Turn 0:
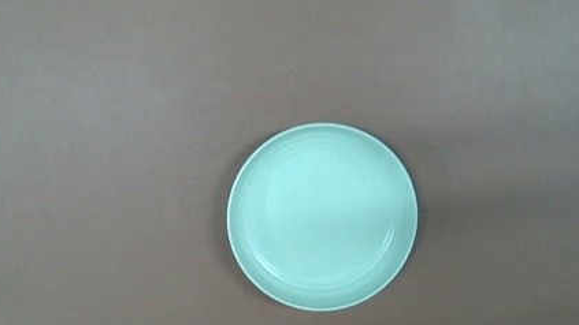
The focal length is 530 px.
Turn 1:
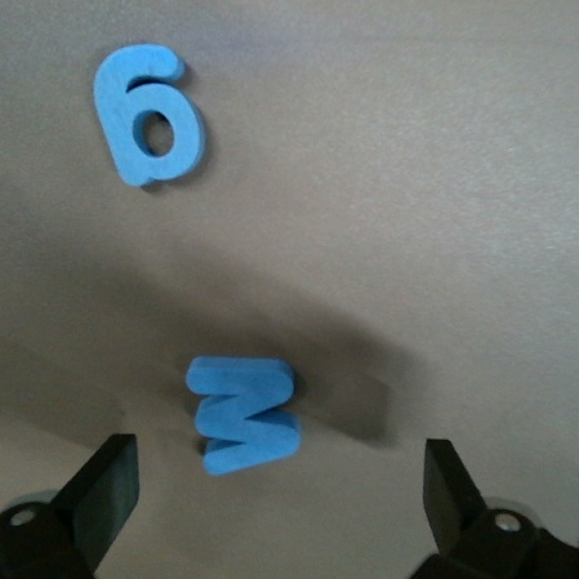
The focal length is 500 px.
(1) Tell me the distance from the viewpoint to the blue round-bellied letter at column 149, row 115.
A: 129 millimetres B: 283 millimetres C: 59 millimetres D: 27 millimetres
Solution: A
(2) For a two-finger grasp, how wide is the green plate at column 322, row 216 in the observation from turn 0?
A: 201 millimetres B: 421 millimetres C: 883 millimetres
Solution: A
